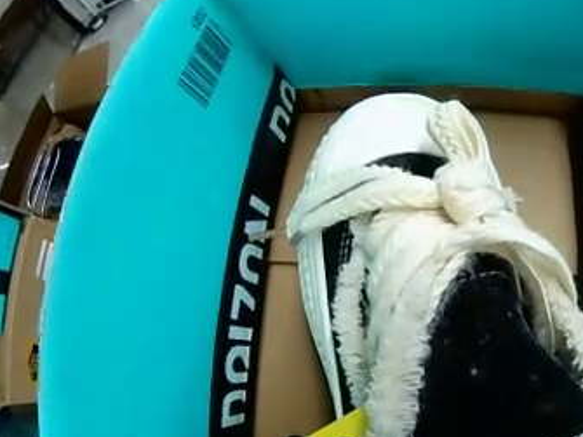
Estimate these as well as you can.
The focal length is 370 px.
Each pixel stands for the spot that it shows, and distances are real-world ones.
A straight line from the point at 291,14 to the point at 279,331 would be 17.4 cm long.
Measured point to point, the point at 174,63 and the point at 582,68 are 20.5 cm apart.
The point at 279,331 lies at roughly 21.0 cm from the camera.
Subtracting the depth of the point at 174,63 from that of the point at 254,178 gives 5.4 cm.
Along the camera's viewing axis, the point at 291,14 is 16.9 cm out.
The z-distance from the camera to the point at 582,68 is 14.6 cm.
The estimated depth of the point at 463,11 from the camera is 14.3 cm.
